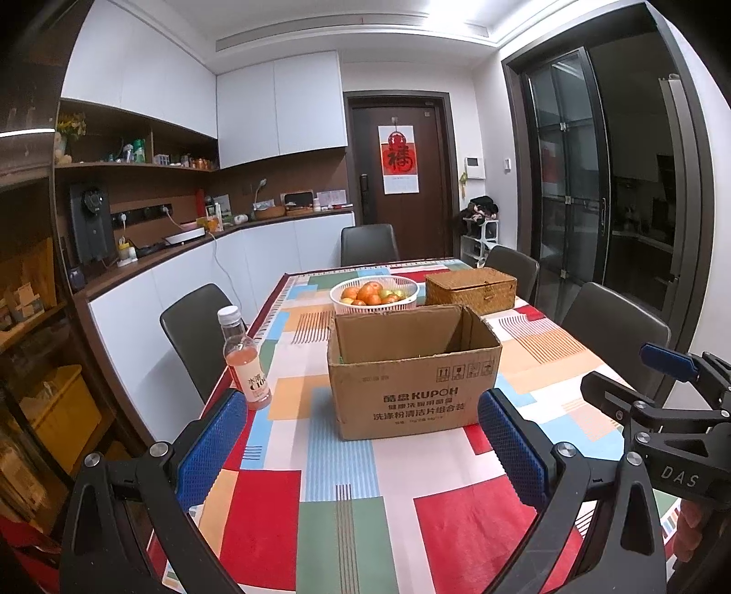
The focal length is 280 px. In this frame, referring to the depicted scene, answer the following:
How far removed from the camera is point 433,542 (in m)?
0.23

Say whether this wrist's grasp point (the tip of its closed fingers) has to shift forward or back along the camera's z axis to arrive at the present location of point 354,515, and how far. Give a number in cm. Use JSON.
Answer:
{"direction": "forward", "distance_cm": 15.2}

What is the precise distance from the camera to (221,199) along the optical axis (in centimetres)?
213.5

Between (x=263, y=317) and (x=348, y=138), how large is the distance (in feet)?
6.08

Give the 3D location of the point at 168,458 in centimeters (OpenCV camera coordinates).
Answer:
(-6.1, 4.7, 6.4)

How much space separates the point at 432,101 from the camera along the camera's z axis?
2039 millimetres

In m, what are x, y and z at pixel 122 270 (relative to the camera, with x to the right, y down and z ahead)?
(-1.041, -0.176, 0.879)

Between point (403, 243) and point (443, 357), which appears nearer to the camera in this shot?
point (443, 357)

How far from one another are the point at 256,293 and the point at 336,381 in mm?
2065

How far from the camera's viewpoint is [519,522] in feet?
0.75

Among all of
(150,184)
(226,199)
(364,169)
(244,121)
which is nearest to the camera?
(150,184)

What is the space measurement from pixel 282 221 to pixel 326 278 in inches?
41.97

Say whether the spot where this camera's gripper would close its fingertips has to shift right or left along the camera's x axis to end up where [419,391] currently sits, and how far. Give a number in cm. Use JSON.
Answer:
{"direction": "right", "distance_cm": 7.6}

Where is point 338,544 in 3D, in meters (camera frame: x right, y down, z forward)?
(-0.027, 0.273, 0.244)

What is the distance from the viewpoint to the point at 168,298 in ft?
3.42

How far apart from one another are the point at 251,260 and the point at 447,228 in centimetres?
180.9

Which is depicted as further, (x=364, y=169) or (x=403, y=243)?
(x=403, y=243)

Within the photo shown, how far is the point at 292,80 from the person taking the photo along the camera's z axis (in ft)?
5.12

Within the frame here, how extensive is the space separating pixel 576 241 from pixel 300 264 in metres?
2.02

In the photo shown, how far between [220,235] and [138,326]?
3.199ft

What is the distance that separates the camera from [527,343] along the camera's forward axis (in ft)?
1.93

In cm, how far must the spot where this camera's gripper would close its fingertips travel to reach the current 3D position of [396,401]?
25.4

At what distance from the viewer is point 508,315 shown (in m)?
0.72

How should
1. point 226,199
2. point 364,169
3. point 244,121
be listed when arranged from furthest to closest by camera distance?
point 364,169 → point 226,199 → point 244,121

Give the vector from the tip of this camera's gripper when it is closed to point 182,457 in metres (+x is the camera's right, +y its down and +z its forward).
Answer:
(-0.057, 0.012, -0.064)

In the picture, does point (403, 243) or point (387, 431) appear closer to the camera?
point (387, 431)

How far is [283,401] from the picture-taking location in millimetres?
499
